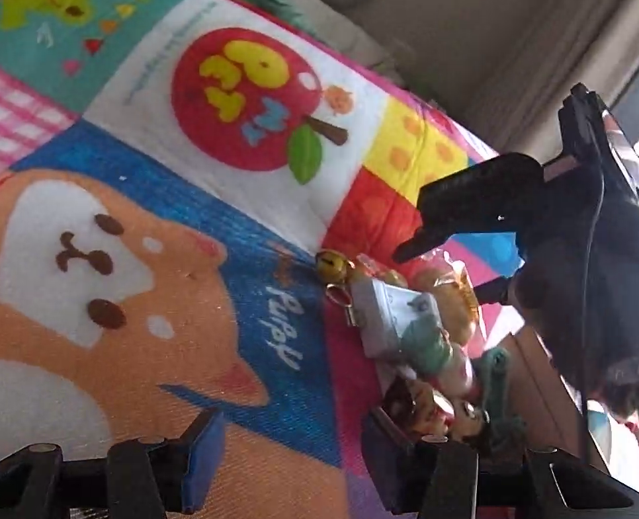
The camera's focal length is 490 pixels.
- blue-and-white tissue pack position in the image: Blue-and-white tissue pack not visible
- point (108, 178) observed depth: 0.260 m
- the cardboard box depth: 0.284 m
